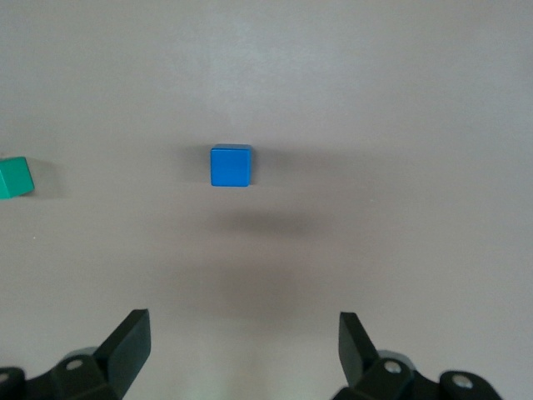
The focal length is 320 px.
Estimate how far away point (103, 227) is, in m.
0.49
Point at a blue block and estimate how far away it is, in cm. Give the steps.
Location: (231, 166)
Endpoints: (231, 144), (231, 187)
Size in pixels = 187 - 144 = 43 px
Physical size ~ 5.5 cm
Depth = focal length * physical size / size in pixels = 320 * 5.5 / 43 = 40.9 cm
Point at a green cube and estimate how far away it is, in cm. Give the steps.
Location: (15, 178)
Endpoints: (11, 157), (18, 196)
Size in pixels = sqrt((18 - 11)**2 + (196 - 157)**2) = 40 px
Physical size ~ 5.3 cm
Depth = focal length * physical size / size in pixels = 320 * 5.3 / 40 = 42.4 cm
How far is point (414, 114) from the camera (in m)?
0.44
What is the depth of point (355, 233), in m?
0.50
